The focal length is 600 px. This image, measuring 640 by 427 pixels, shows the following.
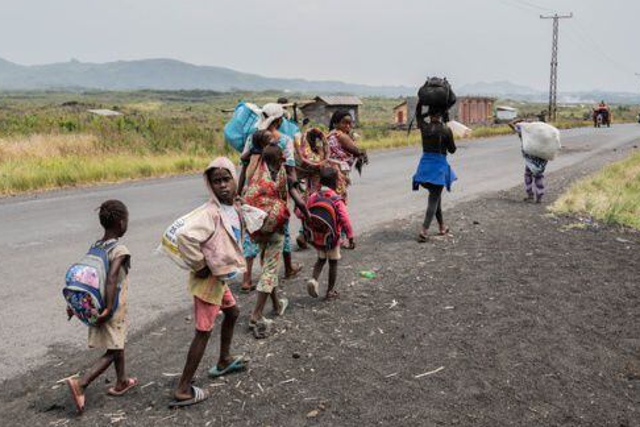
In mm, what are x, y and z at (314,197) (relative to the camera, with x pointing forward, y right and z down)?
(5764, -66, -166)

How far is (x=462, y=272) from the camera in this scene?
22.2ft

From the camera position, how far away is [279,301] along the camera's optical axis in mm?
5550

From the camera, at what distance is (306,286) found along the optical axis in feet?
20.8

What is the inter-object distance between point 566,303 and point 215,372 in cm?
325

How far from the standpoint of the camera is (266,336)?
4.99 meters

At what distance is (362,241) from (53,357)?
15.5 feet

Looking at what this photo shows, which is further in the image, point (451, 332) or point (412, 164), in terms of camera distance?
point (412, 164)

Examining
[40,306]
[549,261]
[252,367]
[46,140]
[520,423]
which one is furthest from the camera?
[46,140]

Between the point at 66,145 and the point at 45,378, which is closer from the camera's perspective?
the point at 45,378

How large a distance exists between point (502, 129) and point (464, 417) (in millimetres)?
39675

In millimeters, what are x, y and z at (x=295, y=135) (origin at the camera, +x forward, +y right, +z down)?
(6864, -290, -915)

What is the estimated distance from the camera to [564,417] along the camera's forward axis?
12.4 feet

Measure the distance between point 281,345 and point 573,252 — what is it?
14.2ft

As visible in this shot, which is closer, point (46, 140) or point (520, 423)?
point (520, 423)

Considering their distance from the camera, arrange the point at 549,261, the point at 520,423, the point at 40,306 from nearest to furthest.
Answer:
the point at 520,423 → the point at 40,306 → the point at 549,261

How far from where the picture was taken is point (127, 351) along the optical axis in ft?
15.6

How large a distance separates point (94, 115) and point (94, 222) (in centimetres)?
1850

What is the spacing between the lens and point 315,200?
5.74 metres

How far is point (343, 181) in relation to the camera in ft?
22.9

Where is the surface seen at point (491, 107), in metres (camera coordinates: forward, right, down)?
(48.07, 13.56, -8.51)

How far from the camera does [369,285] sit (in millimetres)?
6402

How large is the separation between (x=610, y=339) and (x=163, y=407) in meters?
3.40
